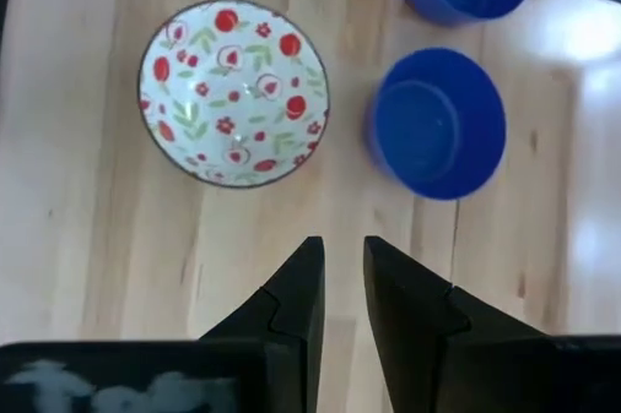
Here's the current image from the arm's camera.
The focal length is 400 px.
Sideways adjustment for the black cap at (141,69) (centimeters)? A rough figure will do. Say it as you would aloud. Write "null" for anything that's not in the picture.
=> null
Is the blue bowl at (437,121) left or right of the gripper, and by how much (centimeters)? A rough figure will do. Say it as you would aloud. Write "null" for anything that's not in the picture.
=> Ten centimetres right.
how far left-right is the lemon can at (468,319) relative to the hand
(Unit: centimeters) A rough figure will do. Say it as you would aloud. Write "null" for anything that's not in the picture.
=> null
